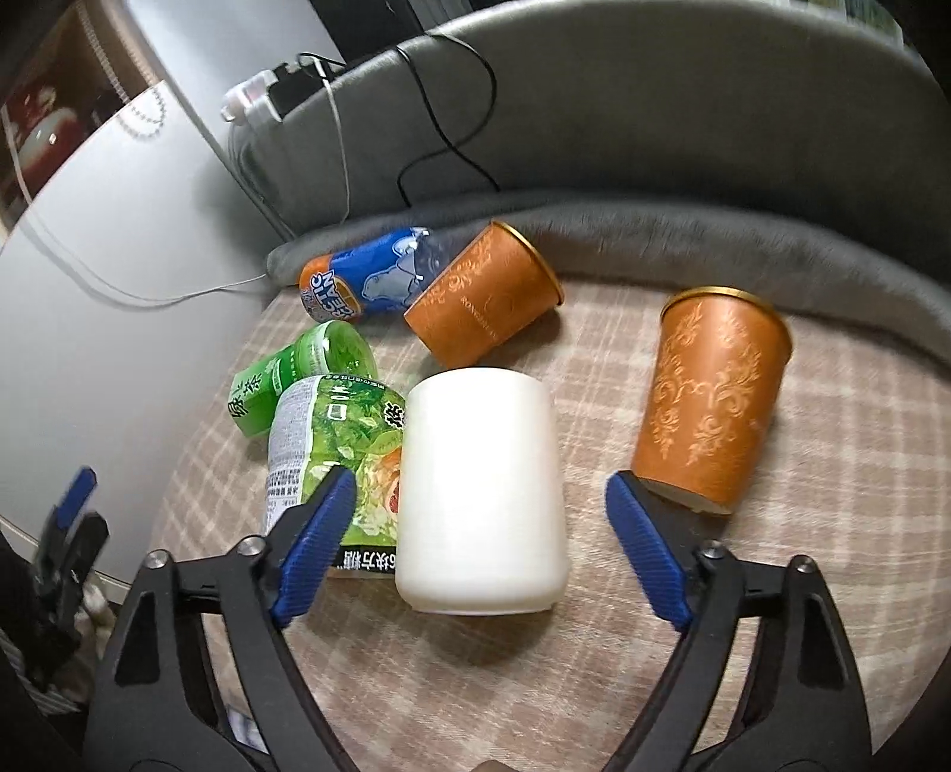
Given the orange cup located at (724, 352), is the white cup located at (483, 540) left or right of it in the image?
left
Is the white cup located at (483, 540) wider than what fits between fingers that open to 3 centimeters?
yes
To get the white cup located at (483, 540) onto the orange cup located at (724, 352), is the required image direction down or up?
up
